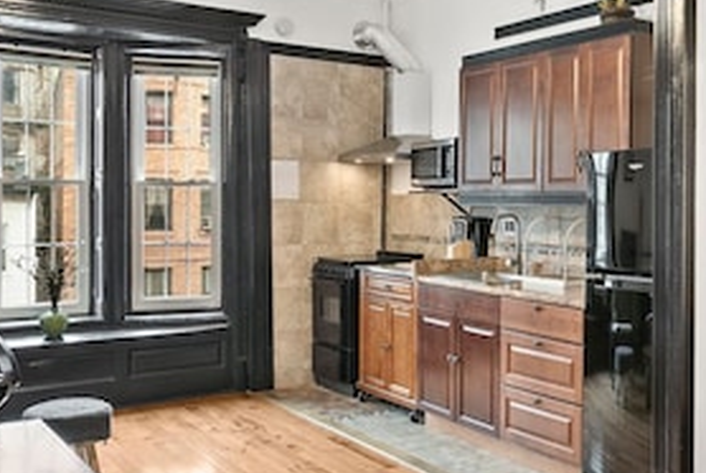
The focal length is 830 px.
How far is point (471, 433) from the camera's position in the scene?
4698mm

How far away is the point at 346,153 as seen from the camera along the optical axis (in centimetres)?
635

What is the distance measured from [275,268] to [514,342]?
7.88 feet

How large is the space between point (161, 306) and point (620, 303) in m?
3.68

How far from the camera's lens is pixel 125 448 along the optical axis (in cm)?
480

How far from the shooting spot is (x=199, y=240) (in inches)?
248

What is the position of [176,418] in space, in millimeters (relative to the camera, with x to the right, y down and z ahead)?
(-1100, 1156, 5476)

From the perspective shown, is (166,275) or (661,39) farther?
(166,275)

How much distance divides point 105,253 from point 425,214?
7.46ft

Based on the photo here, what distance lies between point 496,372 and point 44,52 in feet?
12.1

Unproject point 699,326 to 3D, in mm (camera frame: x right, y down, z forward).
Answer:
(1290, 336, 2951)

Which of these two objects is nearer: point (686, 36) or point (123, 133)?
point (686, 36)

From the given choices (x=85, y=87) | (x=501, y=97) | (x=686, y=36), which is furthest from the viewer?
(x=85, y=87)

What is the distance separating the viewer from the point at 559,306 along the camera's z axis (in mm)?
4007

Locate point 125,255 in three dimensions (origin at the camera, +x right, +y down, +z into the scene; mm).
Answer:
(-1563, 130, 6034)

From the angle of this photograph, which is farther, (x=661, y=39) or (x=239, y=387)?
(x=239, y=387)

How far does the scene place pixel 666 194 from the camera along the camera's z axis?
2907mm

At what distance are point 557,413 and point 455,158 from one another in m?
2.15

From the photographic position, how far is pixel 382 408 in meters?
5.62

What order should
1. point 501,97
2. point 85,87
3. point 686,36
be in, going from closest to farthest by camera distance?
point 686,36, point 501,97, point 85,87

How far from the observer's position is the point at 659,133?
2.93 metres

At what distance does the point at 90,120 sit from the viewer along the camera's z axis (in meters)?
6.00

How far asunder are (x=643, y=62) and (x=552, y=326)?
4.77 feet
